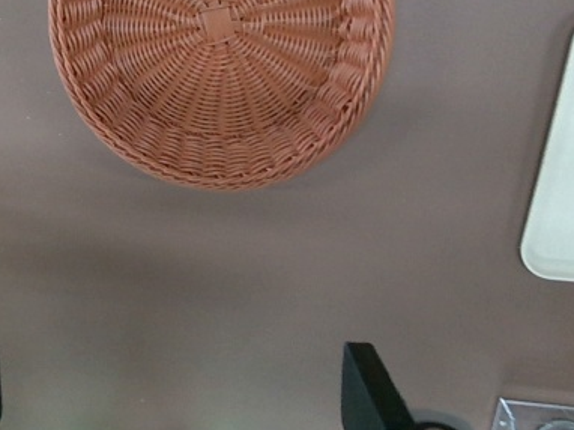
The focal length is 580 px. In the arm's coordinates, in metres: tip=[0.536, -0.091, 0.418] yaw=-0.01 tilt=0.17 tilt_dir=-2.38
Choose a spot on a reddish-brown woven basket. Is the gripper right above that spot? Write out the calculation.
Reddish-brown woven basket: pixel (223, 6)
Where the gripper would land: (256, 99)
Gap right in the image: about -0.029 m
Gap up in the image: about 0.085 m
Image right, in the arm's axes = (cos(yaw), sin(yaw)) = (cos(-0.01), sin(-0.01)) = (1.000, -0.010)
Image up, in the arm's axes = (-sin(yaw), cos(yaw)) = (0.010, 1.000)
Move = gap right * image right + gap up * image up = -0.029 * (1.000, -0.010) + 0.085 * (0.010, 1.000) = (-0.028, 0.085) m
Goal = tip + move = (0.536, -0.091) + (-0.028, 0.085) = (0.508, -0.006) m
Distance to move = sqrt((-0.028)^2 + 0.085^2) = 0.089 m
Lined up (within 0.02 m)? 0.089 >= 0.02, so no
